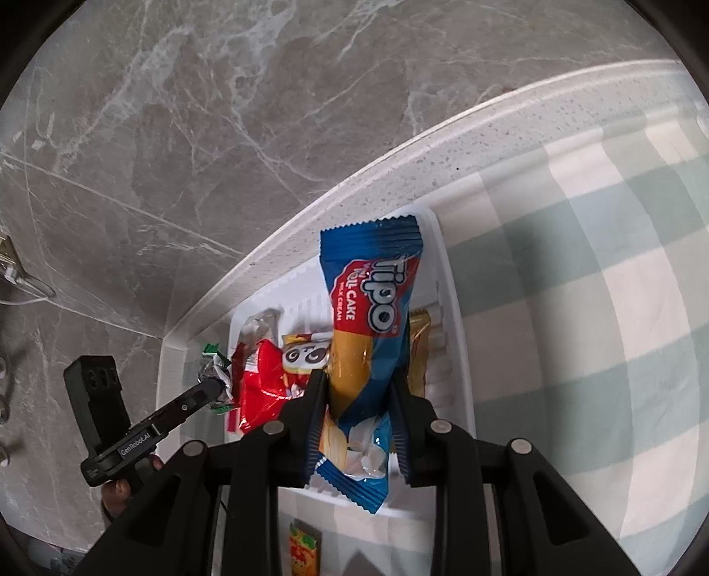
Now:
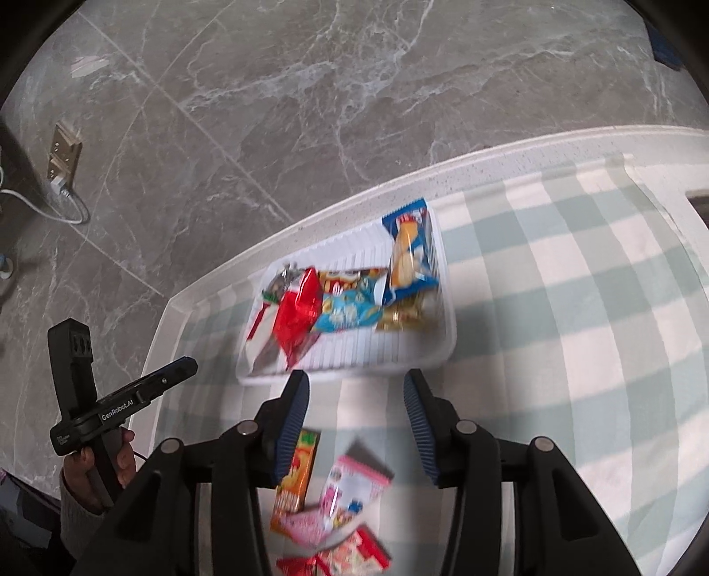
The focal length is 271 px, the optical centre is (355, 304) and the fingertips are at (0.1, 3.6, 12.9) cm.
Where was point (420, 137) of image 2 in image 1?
[383, 91]
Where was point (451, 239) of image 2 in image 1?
[467, 262]
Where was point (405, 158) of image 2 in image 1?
[368, 133]
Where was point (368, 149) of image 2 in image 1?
[300, 135]
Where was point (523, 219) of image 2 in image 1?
[586, 217]
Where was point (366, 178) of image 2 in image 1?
[316, 179]
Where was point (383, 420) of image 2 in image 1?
[385, 536]
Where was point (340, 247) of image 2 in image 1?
[308, 282]
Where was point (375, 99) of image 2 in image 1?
[279, 49]
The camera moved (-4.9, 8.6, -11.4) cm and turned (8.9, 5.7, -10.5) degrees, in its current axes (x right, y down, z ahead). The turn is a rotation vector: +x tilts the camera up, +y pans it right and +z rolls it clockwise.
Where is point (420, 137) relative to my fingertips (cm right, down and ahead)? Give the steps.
Same point in image 1: (383, 91)
Lens distortion: too large to triangulate
Estimated depth ~ 25.8 cm
Right of the camera ~ 7.3 cm
Down from the camera ~ -18.8 cm
From the fingertips = (right, down, depth) - fingertips = (7.3, -18.8, 25.8) - (0.1, 3.6, 12.9) = (7.2, -22.4, 12.9) cm
Between the fingers? no
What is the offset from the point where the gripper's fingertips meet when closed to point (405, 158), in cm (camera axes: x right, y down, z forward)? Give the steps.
Same point in image 1: (368, 133)
Lens distortion: too large to triangulate
Estimated depth ~ 28.4 cm
Right of the camera ~ 5.9 cm
Down from the camera ~ -17.3 cm
From the fingertips = (right, down, depth) - fingertips = (5.9, -17.3, 28.4) - (0.1, 3.6, 12.9) = (5.8, -20.9, 15.5) cm
Between the fingers? no
